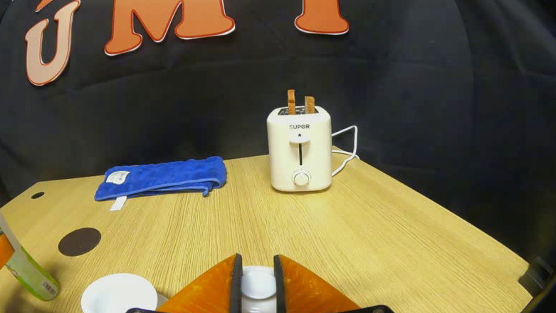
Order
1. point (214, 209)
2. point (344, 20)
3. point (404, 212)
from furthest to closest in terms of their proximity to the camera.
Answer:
point (344, 20) → point (214, 209) → point (404, 212)

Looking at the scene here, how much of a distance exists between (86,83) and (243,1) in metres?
0.534

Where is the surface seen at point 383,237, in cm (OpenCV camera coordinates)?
(15.3, 12.8, 28.6)

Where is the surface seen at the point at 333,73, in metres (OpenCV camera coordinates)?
(0.171, -0.277, 0.634)

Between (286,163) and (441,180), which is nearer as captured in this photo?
(286,163)

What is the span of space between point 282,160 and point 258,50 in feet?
1.209

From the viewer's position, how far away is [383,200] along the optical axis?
1.271 feet

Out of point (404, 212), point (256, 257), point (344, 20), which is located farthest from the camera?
point (344, 20)

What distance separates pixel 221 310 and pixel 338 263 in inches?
8.55

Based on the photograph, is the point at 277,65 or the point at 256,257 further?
the point at 277,65

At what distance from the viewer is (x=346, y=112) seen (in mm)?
694

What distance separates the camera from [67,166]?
54.1 centimetres

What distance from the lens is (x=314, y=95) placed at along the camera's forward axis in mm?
658

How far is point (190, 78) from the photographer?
1.888 feet

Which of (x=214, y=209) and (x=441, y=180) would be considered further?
(x=441, y=180)

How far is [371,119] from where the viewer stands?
703 millimetres

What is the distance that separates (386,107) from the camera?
0.653 metres

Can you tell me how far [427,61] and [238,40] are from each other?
544 millimetres

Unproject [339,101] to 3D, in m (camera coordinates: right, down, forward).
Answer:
(0.192, -0.190, 0.676)

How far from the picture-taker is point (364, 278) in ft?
0.707

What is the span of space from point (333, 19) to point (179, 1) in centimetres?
44.5

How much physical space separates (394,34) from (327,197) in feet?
1.941

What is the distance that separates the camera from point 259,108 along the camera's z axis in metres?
0.651
